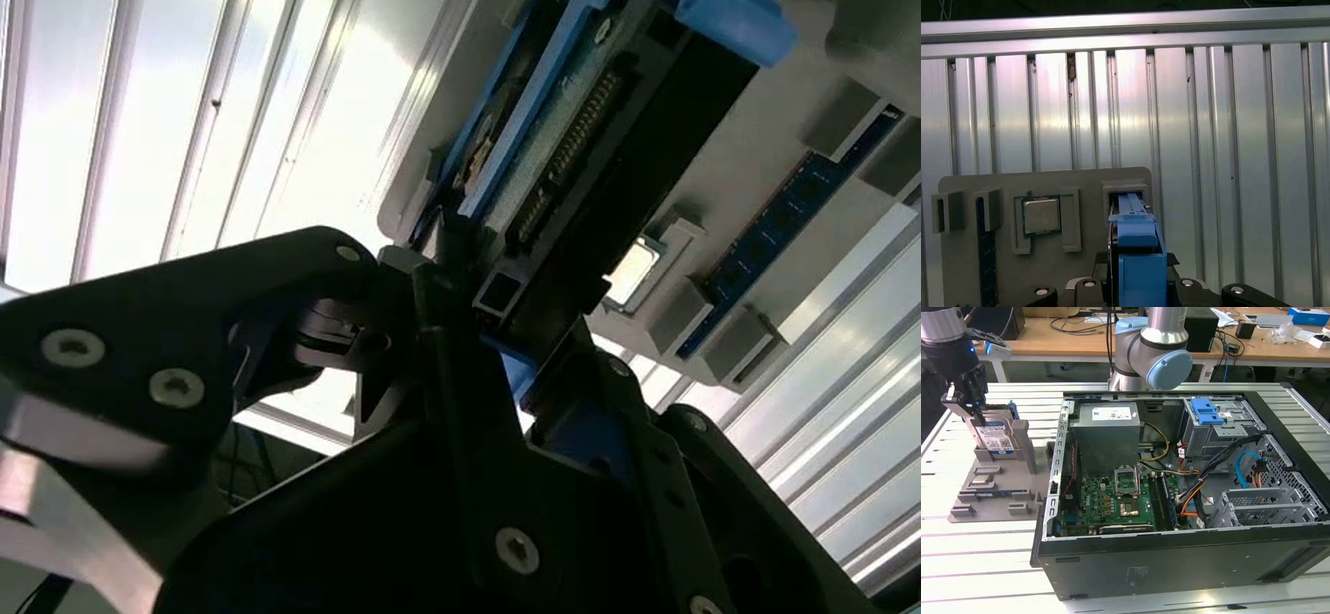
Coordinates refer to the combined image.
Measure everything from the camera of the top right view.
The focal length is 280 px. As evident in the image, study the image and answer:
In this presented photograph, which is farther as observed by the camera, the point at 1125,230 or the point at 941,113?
the point at 941,113

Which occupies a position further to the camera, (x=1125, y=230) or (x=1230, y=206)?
(x=1230, y=206)

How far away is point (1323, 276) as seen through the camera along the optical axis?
0.29 metres

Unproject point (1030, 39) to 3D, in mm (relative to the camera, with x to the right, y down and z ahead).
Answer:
(-95, -114, 274)

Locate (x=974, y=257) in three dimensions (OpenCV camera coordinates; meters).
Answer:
(-0.146, 0.101, 0.261)

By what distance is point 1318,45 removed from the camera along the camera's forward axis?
290mm

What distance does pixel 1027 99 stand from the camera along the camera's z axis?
0.899ft

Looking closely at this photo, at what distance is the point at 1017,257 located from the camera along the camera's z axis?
26.2 centimetres

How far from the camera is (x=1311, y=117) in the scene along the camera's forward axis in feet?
0.95

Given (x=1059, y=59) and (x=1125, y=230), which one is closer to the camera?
(x=1125, y=230)

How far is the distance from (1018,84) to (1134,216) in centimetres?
20.4

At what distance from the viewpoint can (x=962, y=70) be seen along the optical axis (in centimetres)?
27.1

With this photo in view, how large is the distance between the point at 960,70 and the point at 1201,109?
246mm

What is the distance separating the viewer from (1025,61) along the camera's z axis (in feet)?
0.90

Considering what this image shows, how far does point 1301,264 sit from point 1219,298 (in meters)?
0.24

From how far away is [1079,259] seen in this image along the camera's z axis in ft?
0.87

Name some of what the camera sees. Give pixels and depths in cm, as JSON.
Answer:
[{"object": "processor chip", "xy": [1042, 215], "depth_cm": 25.6}]

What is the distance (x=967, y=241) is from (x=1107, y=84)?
8.10 inches
